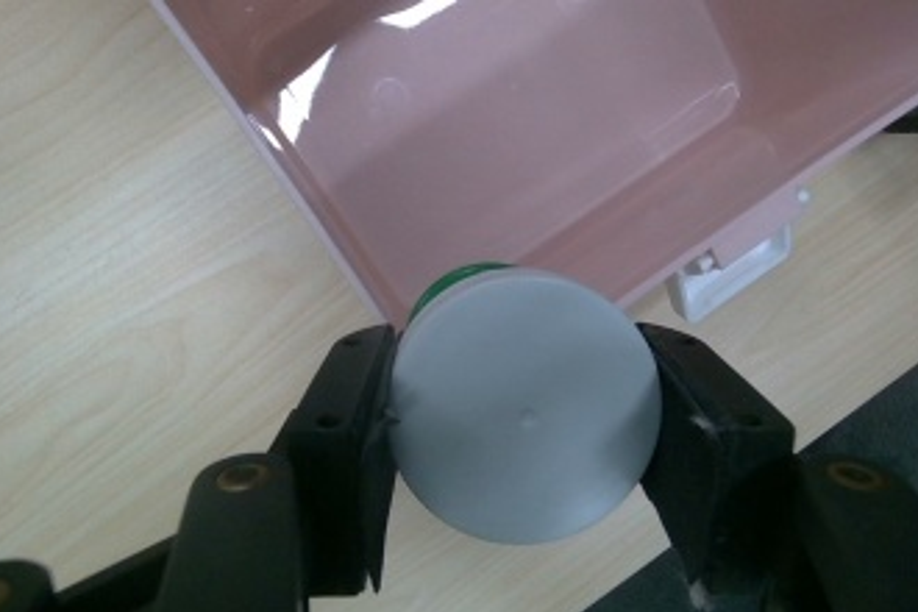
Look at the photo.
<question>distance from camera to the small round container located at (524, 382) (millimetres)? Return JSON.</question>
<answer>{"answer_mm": 88}</answer>
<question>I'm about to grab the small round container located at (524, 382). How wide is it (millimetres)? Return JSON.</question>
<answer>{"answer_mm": 40}</answer>
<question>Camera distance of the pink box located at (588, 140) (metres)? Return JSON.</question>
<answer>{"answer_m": 0.294}</answer>
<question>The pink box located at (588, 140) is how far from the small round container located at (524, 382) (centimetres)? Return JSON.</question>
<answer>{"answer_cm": 23.5}</answer>
